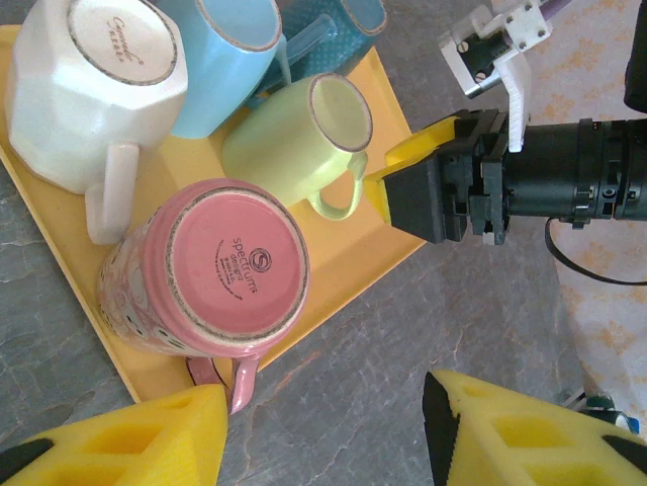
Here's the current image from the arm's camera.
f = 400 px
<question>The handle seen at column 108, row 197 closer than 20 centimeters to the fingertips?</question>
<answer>Yes.</answer>
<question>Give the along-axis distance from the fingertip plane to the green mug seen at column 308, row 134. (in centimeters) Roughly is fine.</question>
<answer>Estimated 19 centimeters.</answer>
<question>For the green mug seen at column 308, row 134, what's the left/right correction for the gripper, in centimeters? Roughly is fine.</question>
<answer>I'd say 1 centimeter to the left.</answer>
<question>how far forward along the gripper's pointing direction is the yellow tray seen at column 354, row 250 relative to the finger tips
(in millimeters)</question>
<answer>280 millimeters forward.</answer>
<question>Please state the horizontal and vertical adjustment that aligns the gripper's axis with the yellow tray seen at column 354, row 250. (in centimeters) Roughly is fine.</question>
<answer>The gripper should go 3 centimeters to the right and 10 centimeters down.</answer>
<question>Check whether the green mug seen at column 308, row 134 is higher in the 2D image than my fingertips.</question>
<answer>Yes.</answer>
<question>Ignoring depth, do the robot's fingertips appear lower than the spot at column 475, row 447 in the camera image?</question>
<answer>No.</answer>
